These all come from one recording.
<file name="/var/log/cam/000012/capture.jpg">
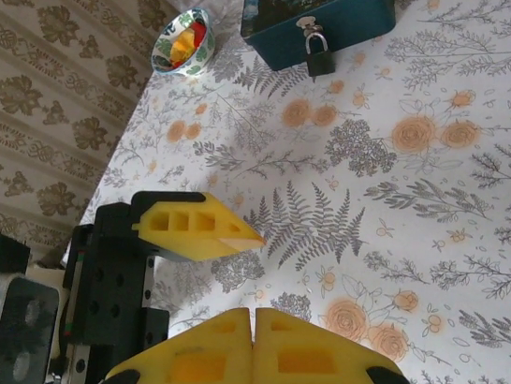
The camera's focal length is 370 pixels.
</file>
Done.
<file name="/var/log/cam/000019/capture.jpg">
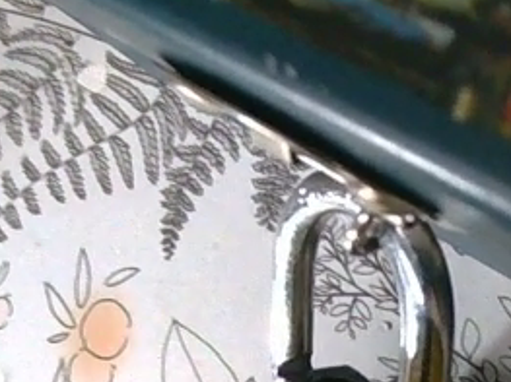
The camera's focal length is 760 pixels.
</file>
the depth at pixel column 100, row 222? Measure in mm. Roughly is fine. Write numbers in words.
one hundred forty-two millimetres
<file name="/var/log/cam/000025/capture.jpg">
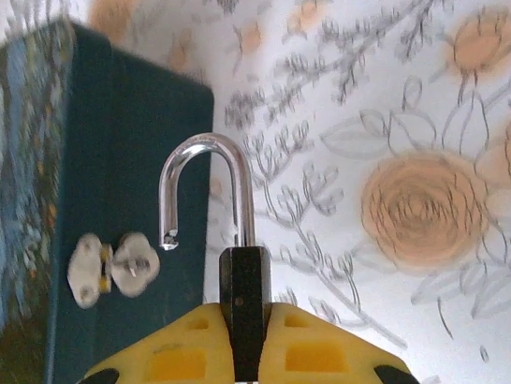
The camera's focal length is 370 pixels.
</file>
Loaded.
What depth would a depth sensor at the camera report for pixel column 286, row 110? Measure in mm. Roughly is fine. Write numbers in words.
one hundred fifty-six millimetres
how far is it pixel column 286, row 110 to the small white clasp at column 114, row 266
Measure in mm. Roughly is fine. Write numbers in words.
ninety-two millimetres
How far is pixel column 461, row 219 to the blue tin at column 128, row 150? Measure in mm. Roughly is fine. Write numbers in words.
one hundred seventeen millimetres
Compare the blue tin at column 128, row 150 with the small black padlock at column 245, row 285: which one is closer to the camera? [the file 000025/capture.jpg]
the small black padlock
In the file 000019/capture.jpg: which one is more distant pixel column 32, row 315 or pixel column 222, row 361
pixel column 32, row 315
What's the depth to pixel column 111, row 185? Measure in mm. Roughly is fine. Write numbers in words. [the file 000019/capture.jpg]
one hundred forty-three millimetres
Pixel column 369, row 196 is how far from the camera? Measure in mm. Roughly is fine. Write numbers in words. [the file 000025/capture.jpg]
one hundred thirty-five millimetres
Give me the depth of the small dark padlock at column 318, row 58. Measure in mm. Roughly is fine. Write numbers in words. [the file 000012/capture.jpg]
four hundred forty-four millimetres
